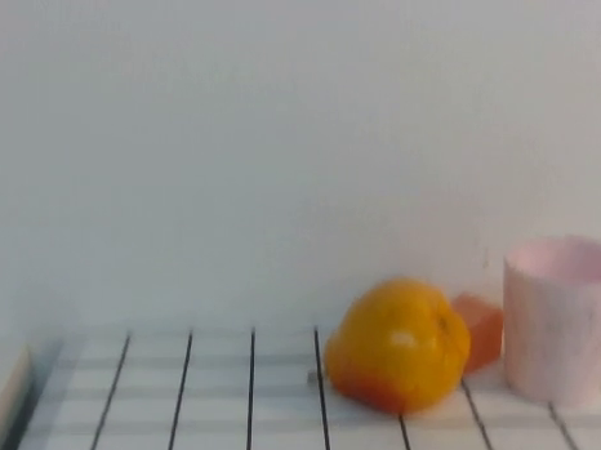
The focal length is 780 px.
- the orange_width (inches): 3.2
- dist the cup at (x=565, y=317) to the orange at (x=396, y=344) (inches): 4.1
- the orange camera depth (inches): 18.7
